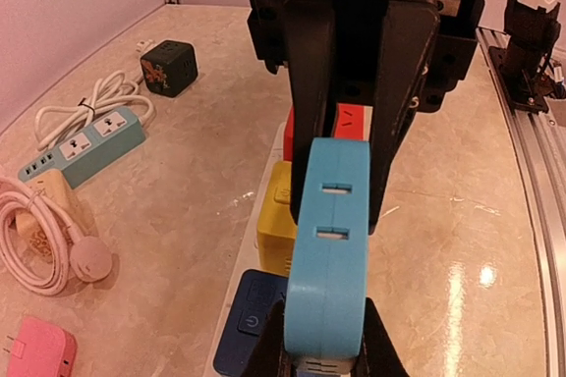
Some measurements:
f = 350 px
Seen by the camera, which item is not farther right, the black cube at column 169, row 67 or the adapter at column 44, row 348? -> The adapter
Rotate this picture by 180°. Which side is the adapter on relative to the black cube at column 169, row 67, left or right? -> Right
Pushing the teal power strip from its right side in the image, would it travel toward the middle or the edge of the photo? -> The edge
If someone said the teal power strip is farther from the camera than the adapter, would they be wrong or right? -> Right
If a grayscale depth render shows close things white and distant things black, which would be blacker, the teal power strip or the adapter? -> The teal power strip
